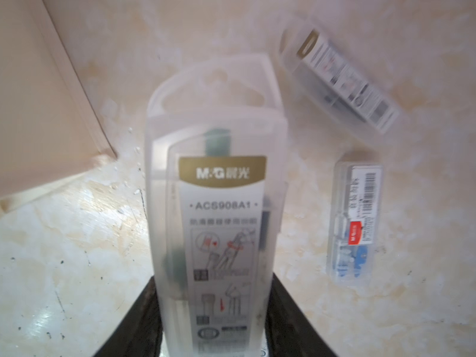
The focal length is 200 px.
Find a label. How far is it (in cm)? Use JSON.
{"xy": [317, 52], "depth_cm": 16.9}
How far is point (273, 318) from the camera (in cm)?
8.0
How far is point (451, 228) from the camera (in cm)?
22.7
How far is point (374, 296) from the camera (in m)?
0.236
